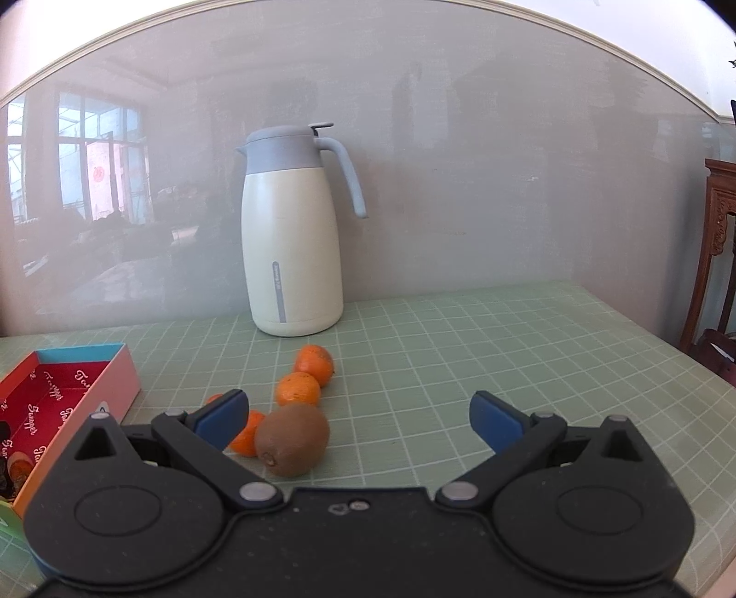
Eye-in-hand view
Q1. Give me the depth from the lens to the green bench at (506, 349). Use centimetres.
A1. 37.9

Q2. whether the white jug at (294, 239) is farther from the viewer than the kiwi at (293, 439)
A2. yes

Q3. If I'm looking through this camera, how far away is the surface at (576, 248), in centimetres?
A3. 57.7

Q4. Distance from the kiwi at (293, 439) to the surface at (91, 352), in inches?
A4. 11.1

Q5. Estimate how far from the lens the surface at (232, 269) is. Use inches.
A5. 20.5

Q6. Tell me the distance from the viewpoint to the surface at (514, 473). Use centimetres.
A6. 6.1

